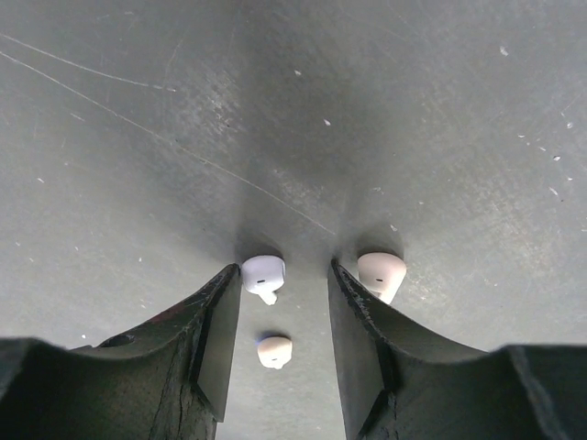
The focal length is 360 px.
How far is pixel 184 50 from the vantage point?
95 millimetres

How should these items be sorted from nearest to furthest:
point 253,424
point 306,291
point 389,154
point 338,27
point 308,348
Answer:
point 338,27 → point 389,154 → point 306,291 → point 308,348 → point 253,424

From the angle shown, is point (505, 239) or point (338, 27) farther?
point (505, 239)

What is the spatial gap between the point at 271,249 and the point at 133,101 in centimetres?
7.2

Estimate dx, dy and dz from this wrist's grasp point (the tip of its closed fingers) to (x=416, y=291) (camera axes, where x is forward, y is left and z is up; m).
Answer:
(0.004, -0.057, -0.009)

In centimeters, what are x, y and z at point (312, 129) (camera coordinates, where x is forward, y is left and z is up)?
(10.7, -0.6, 2.8)

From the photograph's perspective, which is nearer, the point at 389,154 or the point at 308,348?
the point at 389,154

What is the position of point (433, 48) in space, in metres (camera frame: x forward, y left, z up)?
(0.089, -0.035, 0.044)

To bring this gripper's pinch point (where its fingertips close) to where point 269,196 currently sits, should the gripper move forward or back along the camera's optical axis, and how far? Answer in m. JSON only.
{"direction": "back", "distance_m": 0.023}

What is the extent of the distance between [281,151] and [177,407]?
0.250 feet

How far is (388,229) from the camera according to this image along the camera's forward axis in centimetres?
13.1

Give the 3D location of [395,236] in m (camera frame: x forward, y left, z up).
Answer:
(0.133, -0.038, -0.005)

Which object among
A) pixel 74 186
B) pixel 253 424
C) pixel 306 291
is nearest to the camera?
pixel 74 186

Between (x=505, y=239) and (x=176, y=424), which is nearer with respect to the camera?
(x=176, y=424)

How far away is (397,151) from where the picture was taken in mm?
109

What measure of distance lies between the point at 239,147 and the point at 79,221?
0.081 metres

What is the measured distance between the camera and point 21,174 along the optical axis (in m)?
0.131

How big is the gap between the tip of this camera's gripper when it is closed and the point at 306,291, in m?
0.019

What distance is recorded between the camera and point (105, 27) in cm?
9.3

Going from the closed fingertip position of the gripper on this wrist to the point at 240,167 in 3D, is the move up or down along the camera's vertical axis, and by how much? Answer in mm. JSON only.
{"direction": "up", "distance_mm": 39}

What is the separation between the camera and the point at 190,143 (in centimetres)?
11.5

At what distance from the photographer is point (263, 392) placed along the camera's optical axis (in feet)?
0.804

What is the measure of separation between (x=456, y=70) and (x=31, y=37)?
0.373ft

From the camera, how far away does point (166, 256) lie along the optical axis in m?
0.155

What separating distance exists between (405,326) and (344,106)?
0.200 feet

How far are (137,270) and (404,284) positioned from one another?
119mm

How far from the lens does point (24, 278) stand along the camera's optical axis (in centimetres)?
17.8
